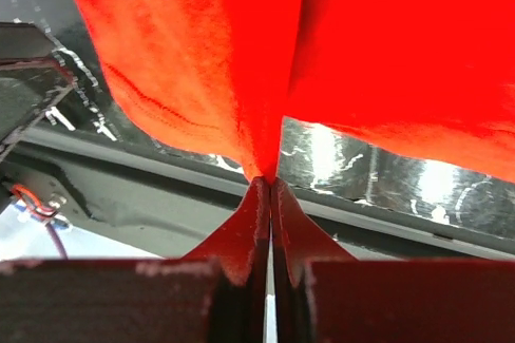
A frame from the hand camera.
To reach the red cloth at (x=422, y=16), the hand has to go right.
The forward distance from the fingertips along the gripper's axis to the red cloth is 22 millimetres.
